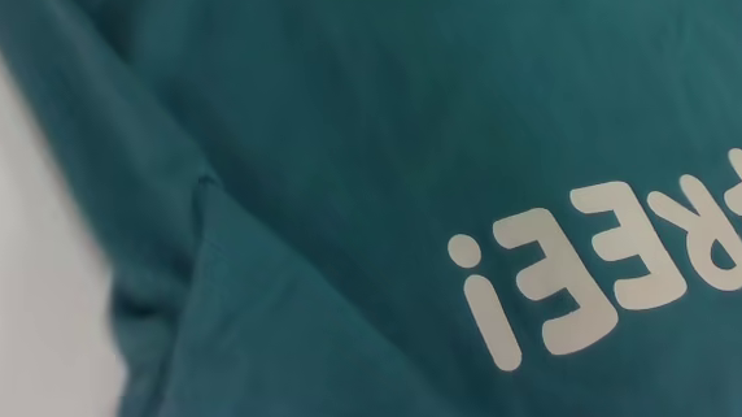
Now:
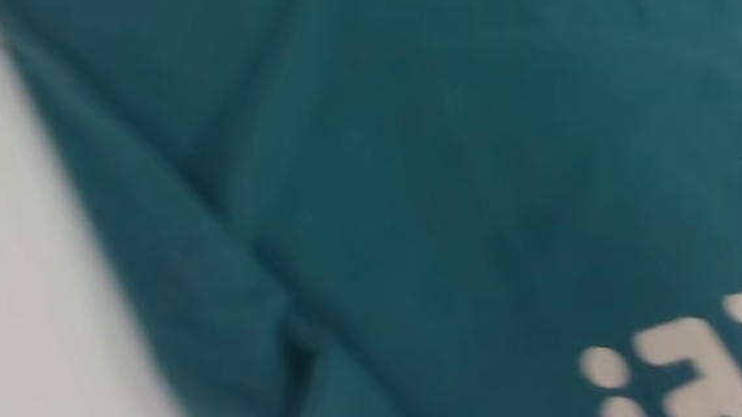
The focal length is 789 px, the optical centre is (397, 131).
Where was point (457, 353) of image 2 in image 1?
[336, 242]
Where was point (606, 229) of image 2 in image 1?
[473, 133]
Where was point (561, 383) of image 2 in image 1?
[425, 265]
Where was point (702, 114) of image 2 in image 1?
[566, 29]
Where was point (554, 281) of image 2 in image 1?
[425, 178]
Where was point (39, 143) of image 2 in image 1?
out of view
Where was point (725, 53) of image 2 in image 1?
out of view
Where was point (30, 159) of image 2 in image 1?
out of view
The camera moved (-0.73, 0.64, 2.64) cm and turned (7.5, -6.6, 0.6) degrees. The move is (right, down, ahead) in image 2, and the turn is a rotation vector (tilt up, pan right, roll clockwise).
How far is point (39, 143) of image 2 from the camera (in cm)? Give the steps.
In image 1: out of view, so can't triangulate
Depth by eye ≈ 26.4 cm
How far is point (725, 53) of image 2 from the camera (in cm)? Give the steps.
In image 1: out of view, so can't triangulate
Depth by eye ≈ 37.0 cm
